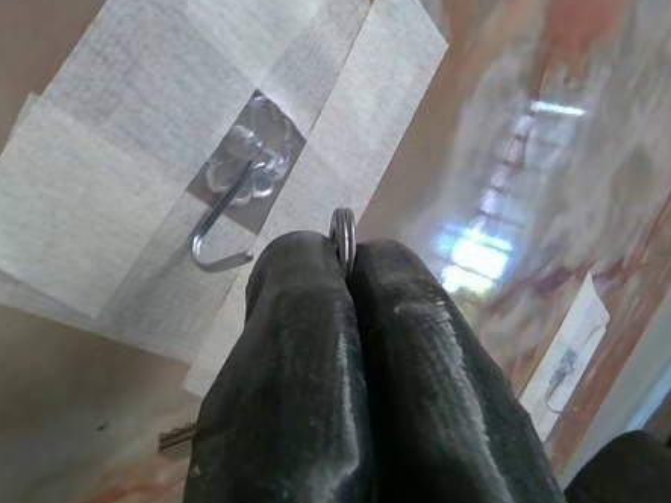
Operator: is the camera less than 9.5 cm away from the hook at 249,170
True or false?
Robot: false
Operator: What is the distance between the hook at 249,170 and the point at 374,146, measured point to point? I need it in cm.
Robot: approx. 4.2 cm
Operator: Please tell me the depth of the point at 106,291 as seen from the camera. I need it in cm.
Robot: approx. 11.1 cm
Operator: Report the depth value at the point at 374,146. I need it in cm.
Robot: approx. 15.5 cm
